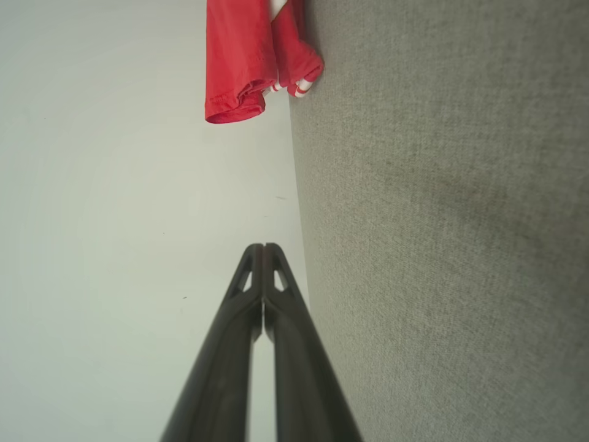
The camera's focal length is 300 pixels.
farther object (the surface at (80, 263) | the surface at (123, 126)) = The surface at (80, 263)
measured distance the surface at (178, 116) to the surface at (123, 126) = 8.7 cm
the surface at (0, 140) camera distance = 42.8 cm
